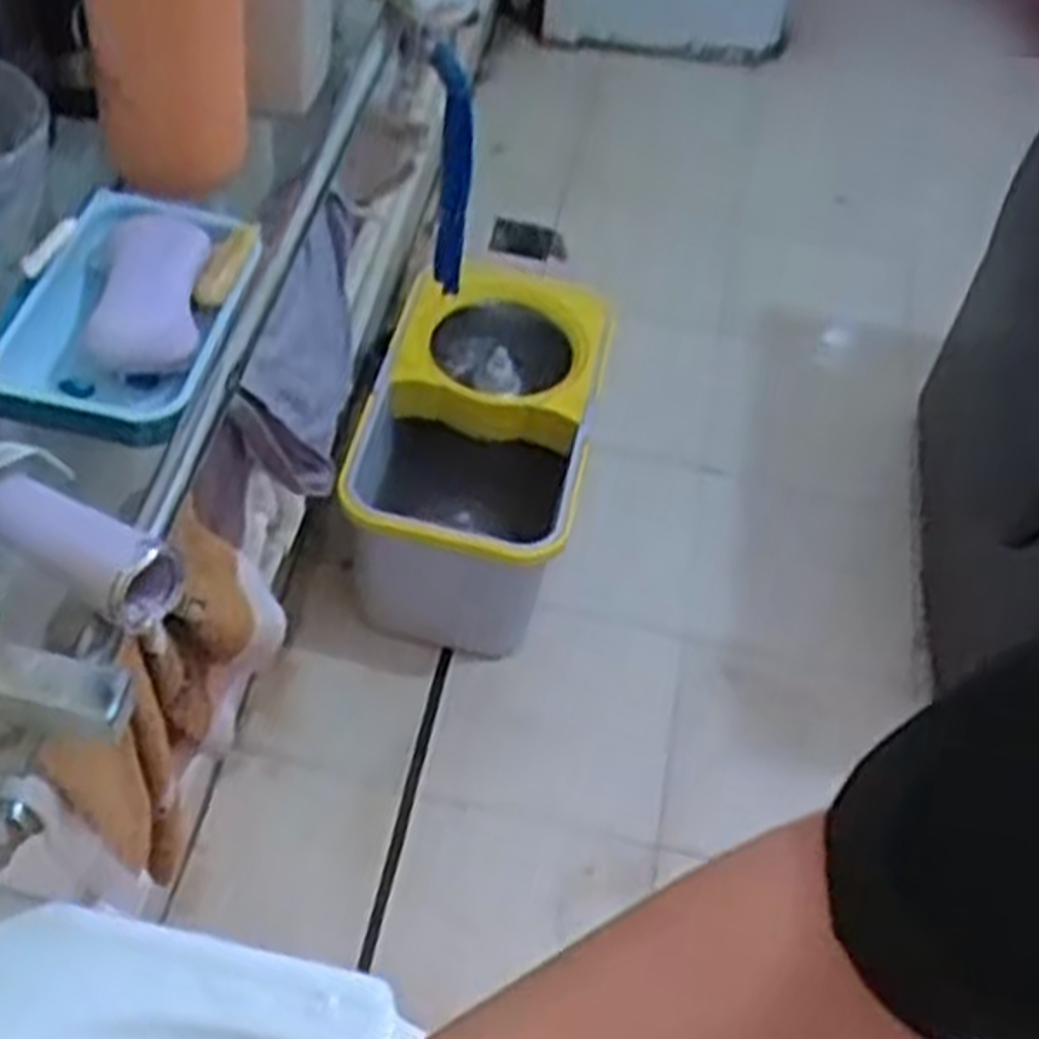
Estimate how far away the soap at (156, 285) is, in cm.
54.5
